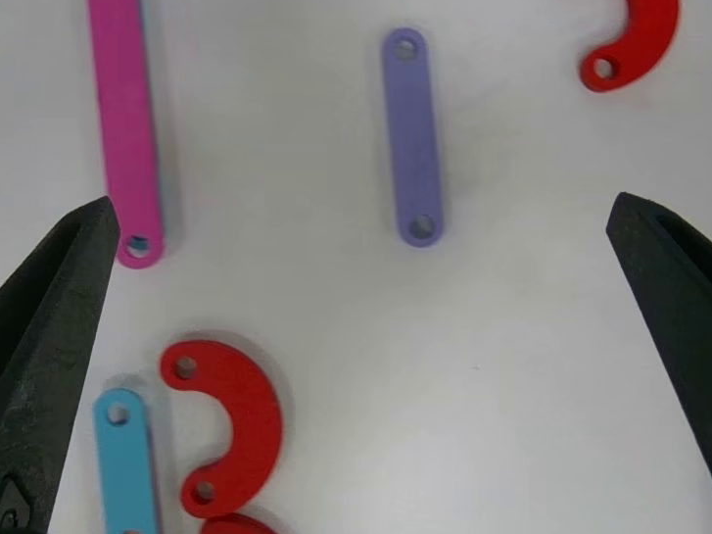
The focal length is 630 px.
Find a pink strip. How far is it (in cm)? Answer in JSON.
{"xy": [128, 141], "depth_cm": 24.8}
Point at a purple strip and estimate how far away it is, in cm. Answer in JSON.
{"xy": [407, 77], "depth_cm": 25.3}
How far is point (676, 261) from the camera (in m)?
0.098
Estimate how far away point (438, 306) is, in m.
0.258
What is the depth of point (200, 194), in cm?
26.1
